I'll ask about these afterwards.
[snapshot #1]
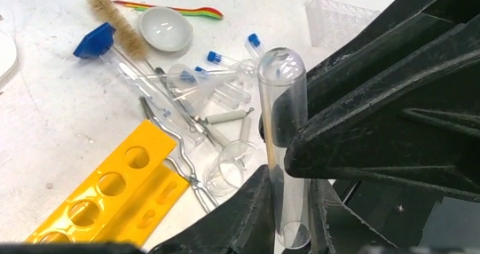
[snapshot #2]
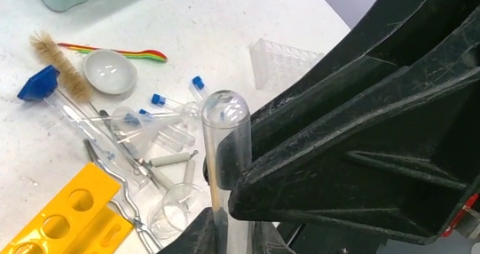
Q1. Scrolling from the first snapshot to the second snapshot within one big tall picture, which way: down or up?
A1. up

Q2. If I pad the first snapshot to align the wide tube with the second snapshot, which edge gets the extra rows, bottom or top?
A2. top

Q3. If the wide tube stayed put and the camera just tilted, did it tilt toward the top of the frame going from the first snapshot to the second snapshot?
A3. yes

